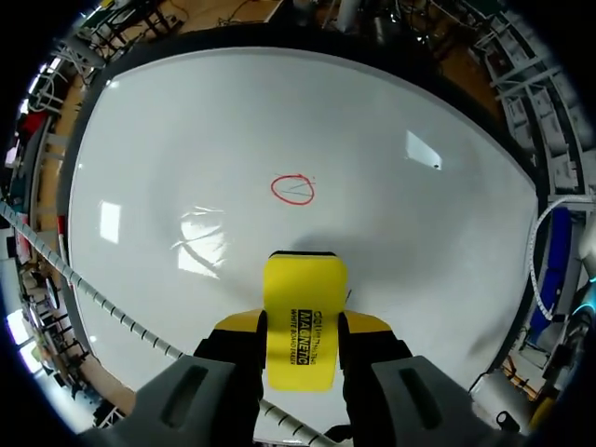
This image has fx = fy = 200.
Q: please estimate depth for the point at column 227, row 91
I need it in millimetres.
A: About 150 millimetres.
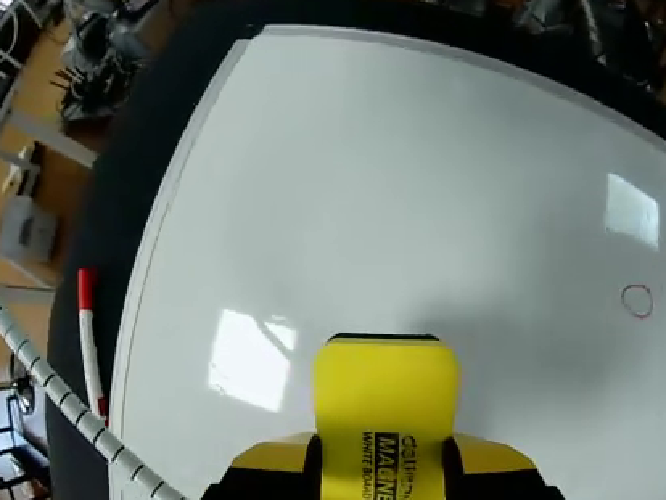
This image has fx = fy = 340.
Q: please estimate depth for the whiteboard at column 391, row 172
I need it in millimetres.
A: About 222 millimetres.
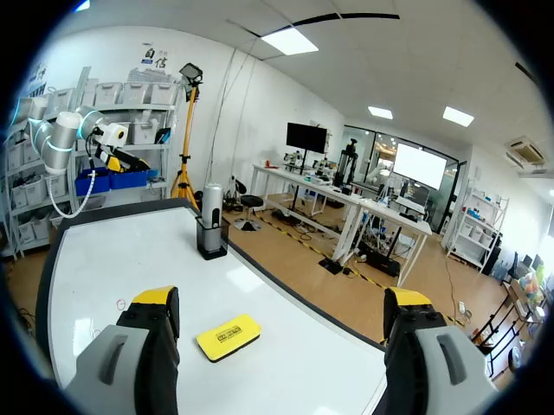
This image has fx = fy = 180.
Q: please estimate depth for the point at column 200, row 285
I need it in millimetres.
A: About 358 millimetres.
